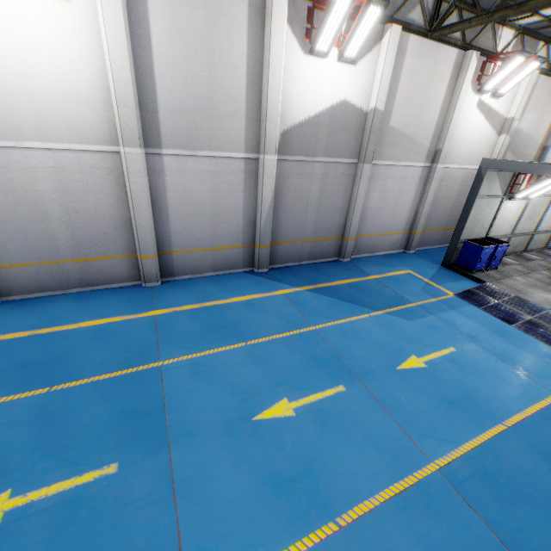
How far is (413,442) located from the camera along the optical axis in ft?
16.3

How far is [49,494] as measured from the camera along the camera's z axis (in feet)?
12.7

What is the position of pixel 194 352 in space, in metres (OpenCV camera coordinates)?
(-1.92, 1.82, 6.52)

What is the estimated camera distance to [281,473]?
171 inches

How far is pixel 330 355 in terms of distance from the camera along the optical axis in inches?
267

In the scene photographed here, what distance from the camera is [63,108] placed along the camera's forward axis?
6.47 m

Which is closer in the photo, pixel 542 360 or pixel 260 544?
pixel 260 544

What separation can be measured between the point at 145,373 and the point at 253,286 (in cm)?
452

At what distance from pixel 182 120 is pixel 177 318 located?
5431 mm

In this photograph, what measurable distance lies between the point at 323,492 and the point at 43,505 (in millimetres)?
3899

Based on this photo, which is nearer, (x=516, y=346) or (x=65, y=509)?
(x=65, y=509)

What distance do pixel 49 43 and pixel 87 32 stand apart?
0.82 meters

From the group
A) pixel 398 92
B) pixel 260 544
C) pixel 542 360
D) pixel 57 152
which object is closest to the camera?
pixel 260 544

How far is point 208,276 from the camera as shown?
32.5 feet

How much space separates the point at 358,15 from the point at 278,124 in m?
3.37

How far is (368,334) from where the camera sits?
764 centimetres

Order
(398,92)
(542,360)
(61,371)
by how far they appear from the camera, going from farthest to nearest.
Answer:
(398,92)
(542,360)
(61,371)

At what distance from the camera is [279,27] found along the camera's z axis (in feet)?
24.0

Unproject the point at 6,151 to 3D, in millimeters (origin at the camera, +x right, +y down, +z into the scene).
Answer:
(-6245, -2888, 6395)

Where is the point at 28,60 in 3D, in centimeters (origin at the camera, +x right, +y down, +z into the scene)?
(-530, -462, 592)

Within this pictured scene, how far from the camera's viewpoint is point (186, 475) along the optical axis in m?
4.20

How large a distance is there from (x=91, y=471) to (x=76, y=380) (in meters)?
2.06

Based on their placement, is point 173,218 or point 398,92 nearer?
point 173,218
